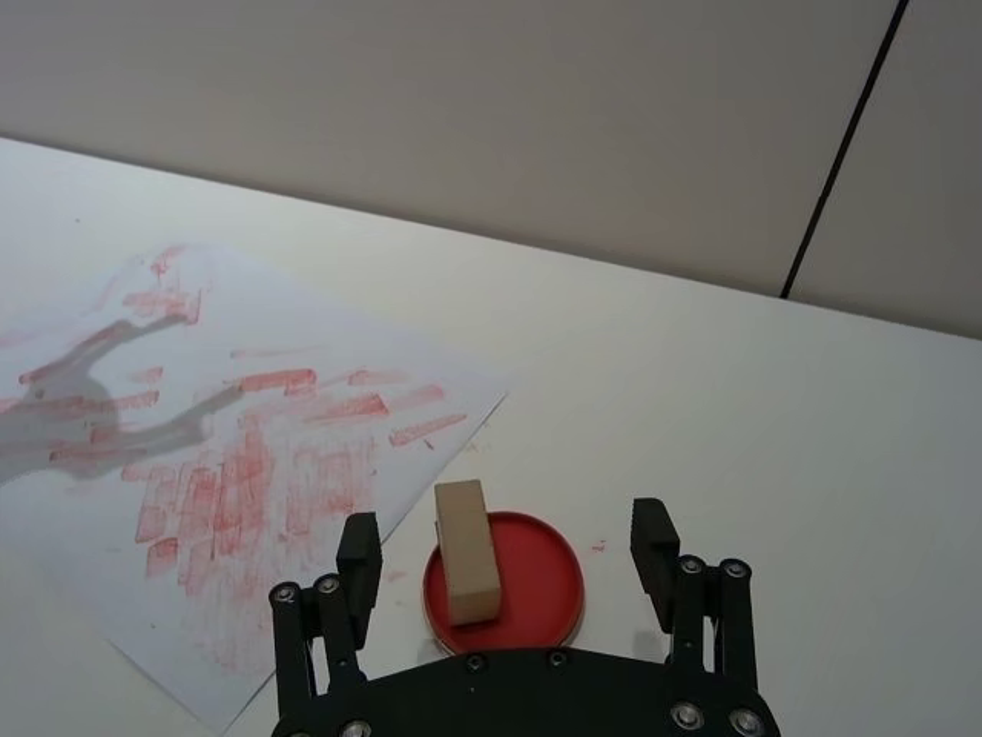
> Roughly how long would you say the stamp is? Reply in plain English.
The longest visible dimension of the stamp is 5.0 cm.
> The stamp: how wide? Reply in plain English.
To grasp the stamp, the gripper must open about 1.9 cm.
